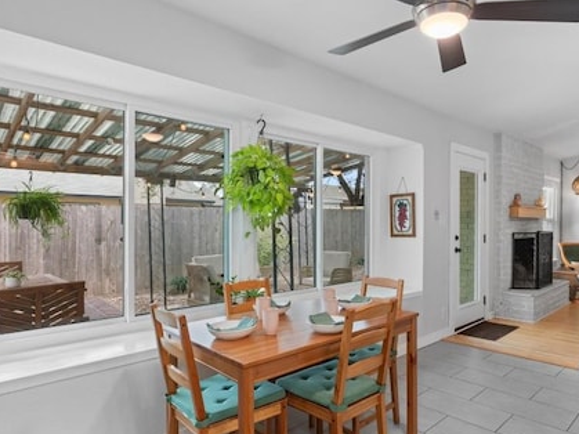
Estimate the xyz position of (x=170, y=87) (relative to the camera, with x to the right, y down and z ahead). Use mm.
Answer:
(-732, -808, 2668)

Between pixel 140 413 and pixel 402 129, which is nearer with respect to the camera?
pixel 140 413

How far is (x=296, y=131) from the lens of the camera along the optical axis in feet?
12.3

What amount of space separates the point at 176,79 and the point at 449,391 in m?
3.00

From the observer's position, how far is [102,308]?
2.73 meters

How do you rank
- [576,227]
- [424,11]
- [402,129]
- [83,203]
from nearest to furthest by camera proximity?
[424,11] → [83,203] → [402,129] → [576,227]

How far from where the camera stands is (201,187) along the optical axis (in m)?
3.22

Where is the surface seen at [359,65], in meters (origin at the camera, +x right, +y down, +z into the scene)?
(0.59, -1.23, 3.31)

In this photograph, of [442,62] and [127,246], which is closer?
[442,62]

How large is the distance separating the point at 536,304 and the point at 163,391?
488 centimetres

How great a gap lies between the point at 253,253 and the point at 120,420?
1478 millimetres

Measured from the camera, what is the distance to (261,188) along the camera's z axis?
9.44 feet

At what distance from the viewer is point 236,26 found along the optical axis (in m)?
2.71

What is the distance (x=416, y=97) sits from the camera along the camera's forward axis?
404 cm

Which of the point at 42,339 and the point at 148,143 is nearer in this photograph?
the point at 42,339

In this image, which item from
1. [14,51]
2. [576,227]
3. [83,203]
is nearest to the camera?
[14,51]

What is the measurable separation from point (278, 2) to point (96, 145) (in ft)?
4.79

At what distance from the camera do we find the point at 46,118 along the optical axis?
2.57m

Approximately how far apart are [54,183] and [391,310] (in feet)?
6.92

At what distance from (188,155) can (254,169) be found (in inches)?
23.1

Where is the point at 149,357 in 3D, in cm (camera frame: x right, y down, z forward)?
(-78, 80, 238)

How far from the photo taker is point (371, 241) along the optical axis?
4.55 metres

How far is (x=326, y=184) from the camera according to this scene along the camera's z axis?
4.15 m
